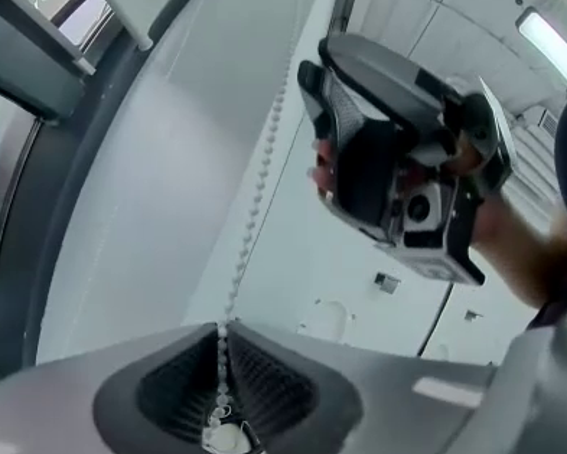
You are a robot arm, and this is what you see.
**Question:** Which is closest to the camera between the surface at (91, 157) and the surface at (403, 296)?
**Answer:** The surface at (91, 157) is in front.

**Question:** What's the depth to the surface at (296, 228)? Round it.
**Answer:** Roughly 1.69 metres.

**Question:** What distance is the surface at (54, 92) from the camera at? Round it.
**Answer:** 0.16 metres, roughly.

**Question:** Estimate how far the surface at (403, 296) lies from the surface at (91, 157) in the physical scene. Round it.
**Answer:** 2.14 metres

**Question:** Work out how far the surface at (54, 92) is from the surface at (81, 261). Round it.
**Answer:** They're about 0.25 metres apart.

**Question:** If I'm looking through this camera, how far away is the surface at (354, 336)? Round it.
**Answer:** Roughly 1.72 metres from the viewpoint.

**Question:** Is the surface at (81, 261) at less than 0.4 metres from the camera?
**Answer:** yes

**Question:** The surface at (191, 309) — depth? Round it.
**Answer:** It's 0.23 metres away.

